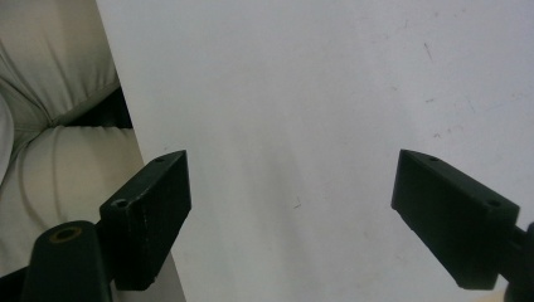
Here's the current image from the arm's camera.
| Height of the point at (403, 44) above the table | 0.000 meters |
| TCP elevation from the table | 0.090 meters |
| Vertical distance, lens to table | 0.203 meters |
